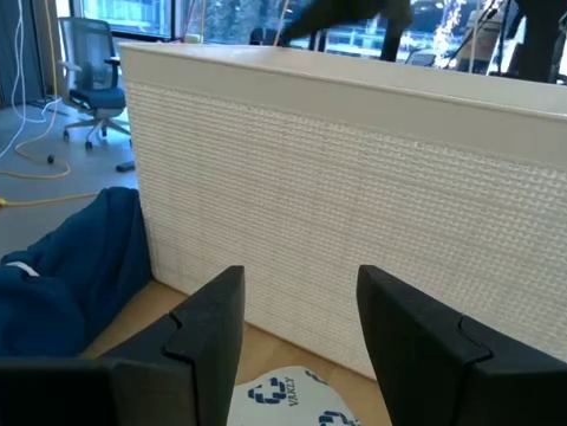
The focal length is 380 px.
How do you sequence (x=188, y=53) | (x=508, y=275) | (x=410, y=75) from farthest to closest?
(x=410, y=75)
(x=188, y=53)
(x=508, y=275)

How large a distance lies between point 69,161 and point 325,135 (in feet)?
10.87

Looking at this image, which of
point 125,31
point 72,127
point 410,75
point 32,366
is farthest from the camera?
point 125,31

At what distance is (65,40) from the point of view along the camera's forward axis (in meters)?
3.45

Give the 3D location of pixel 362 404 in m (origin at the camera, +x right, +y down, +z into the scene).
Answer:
(0.059, 0.145, 0.292)

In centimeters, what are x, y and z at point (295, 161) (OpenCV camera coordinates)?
(0.8, -3.4, 25.8)

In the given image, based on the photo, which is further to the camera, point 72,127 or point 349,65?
point 72,127

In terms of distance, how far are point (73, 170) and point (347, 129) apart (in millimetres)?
3123

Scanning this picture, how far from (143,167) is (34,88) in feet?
15.73

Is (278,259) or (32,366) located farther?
(278,259)

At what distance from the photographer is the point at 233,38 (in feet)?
12.63

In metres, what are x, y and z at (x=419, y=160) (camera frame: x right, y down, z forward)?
(0.077, -0.030, 0.224)

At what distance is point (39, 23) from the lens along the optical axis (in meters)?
3.91

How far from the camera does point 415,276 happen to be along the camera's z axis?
257 millimetres

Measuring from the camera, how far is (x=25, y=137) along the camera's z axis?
10.970 ft

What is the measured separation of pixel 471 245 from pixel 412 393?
18.1cm

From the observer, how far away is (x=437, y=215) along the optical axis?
0.767ft

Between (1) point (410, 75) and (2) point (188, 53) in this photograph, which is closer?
(2) point (188, 53)

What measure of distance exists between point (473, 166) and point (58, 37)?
195.87 inches

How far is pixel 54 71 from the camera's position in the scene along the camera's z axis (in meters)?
4.12

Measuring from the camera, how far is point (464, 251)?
0.24m

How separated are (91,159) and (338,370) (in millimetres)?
3329

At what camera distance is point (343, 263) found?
0.906ft
